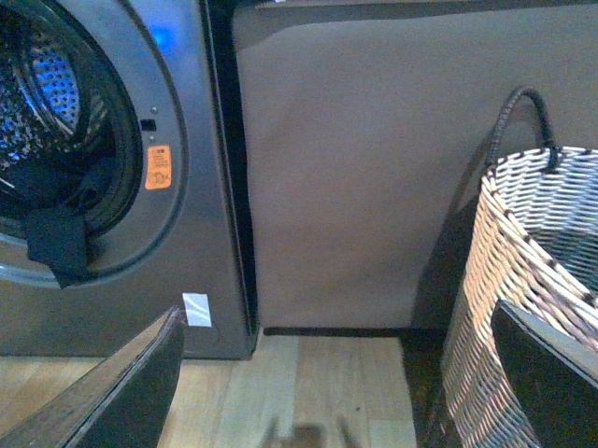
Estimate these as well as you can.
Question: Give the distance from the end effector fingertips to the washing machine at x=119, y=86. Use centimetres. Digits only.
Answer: 43.5

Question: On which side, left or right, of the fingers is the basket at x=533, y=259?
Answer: right

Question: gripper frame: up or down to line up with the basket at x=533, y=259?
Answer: down

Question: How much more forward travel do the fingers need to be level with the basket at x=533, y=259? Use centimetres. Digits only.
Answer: 13.6

